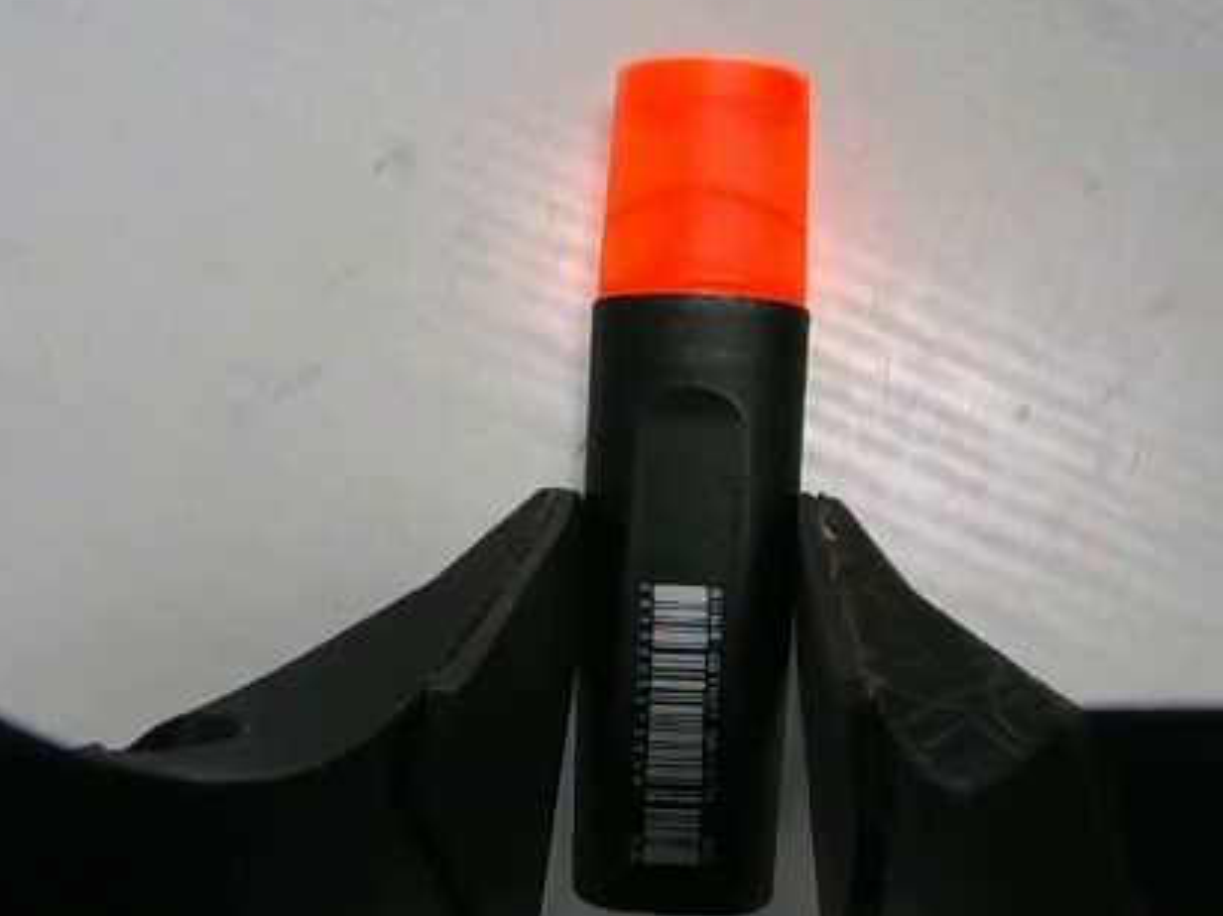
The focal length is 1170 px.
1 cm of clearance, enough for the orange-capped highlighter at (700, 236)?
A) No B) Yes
A)

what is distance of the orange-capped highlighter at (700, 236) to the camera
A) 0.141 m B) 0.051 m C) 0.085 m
A)

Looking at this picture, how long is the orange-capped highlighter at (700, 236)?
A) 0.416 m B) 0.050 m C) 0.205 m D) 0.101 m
D)

